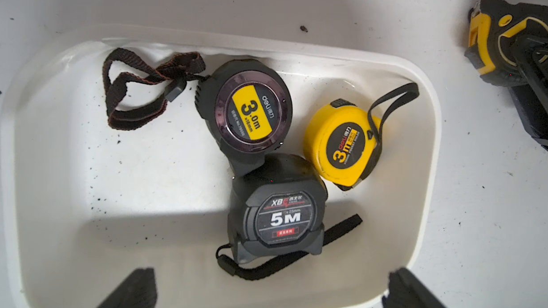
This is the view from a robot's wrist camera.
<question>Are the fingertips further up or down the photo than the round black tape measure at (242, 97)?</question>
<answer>down</answer>
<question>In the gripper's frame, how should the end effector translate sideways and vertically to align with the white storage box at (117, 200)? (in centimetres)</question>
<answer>11 to the left, 6 down</answer>
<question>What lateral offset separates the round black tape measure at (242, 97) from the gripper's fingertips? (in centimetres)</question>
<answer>2 to the left</answer>
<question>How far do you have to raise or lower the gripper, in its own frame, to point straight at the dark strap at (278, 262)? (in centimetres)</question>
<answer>11 down</answer>
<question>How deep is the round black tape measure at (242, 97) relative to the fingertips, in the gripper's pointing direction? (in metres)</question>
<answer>0.11</answer>
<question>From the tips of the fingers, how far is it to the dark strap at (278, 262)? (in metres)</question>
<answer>0.14</answer>
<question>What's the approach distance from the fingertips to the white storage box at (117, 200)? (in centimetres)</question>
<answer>10</answer>
